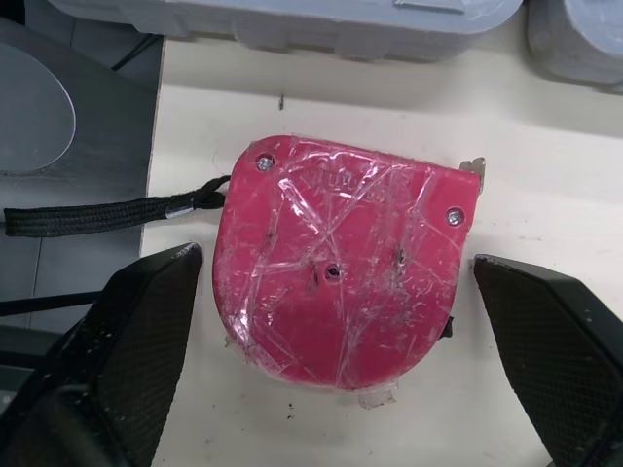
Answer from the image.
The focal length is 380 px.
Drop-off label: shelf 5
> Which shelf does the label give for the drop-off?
The label gives shelf 5 for the drop-off.
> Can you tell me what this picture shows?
A worn pinkish-red tape measure wrapped in clear tape, with a black wrist strap, lies on a pale surface between two black gripper fingers.
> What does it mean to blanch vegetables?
Boil briefly, then cool in ice water
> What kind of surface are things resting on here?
A flat, off-white surface
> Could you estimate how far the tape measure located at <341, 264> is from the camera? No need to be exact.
About 9 cm
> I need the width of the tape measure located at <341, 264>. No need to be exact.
About 6 cm
